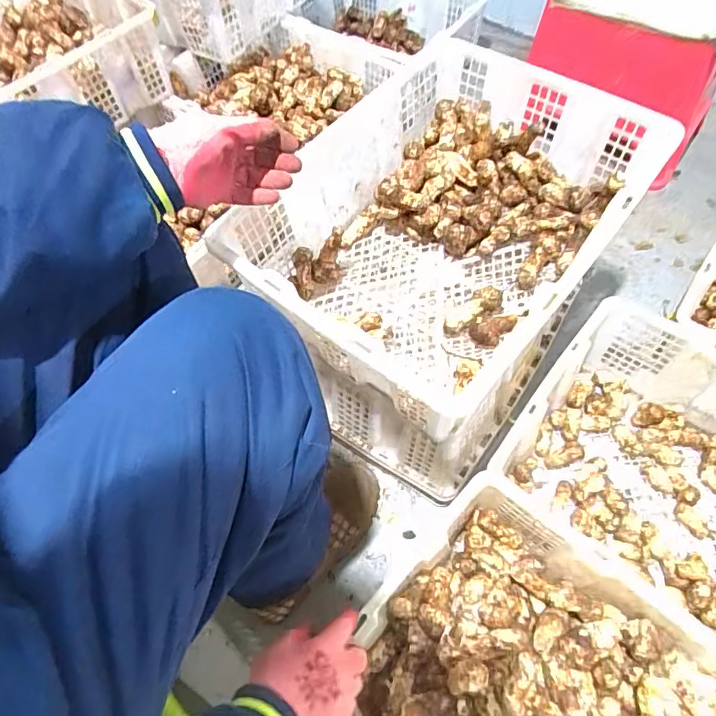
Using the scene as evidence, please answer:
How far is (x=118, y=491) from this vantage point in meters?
0.307

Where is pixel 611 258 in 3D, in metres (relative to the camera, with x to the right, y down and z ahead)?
(0.496, -0.195, 0.982)

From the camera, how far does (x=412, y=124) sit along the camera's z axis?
2.443 ft

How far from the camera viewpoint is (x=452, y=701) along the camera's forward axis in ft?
1.699

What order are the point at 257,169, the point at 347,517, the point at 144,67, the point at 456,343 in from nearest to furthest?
the point at 257,169, the point at 456,343, the point at 347,517, the point at 144,67

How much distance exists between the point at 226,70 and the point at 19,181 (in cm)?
98.0

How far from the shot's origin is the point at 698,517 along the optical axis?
70.7 centimetres

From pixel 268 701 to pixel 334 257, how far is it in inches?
19.73

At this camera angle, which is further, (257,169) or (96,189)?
(257,169)

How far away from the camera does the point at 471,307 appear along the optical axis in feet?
2.155

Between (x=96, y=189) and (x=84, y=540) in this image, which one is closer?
(x=84, y=540)

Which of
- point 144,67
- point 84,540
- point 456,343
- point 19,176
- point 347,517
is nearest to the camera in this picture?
point 84,540

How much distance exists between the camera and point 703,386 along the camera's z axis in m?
0.731

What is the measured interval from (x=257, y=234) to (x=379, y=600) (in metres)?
0.451

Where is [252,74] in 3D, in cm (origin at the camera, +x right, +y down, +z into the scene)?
(-23.2, -62.3, 110.1)

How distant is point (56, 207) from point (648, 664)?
2.325 feet

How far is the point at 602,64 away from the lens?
961 mm

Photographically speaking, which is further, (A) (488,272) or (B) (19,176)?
(A) (488,272)

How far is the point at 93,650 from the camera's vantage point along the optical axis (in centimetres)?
28.9

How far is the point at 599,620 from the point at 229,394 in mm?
514

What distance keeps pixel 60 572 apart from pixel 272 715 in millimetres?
239

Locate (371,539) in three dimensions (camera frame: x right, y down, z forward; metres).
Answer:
(0.020, 0.275, 0.757)

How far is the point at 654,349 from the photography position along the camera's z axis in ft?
2.502
